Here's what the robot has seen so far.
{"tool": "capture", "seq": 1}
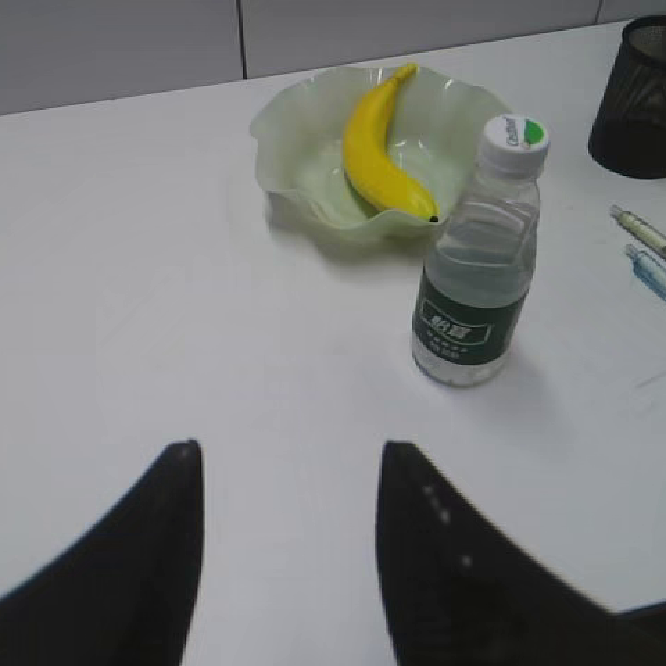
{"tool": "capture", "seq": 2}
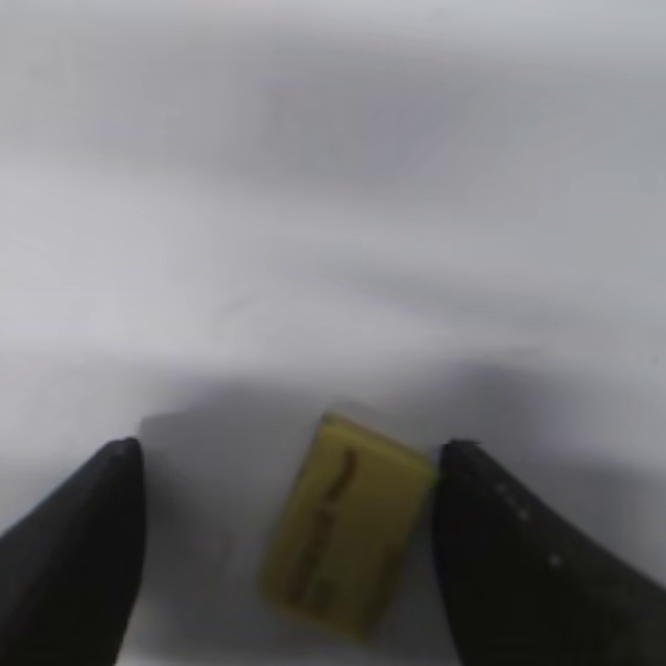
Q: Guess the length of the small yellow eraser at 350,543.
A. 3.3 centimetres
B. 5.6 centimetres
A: A
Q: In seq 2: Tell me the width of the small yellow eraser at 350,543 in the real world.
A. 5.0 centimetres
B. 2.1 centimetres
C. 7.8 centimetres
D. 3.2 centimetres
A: B
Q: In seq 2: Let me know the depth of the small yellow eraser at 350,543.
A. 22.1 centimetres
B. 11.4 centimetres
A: B
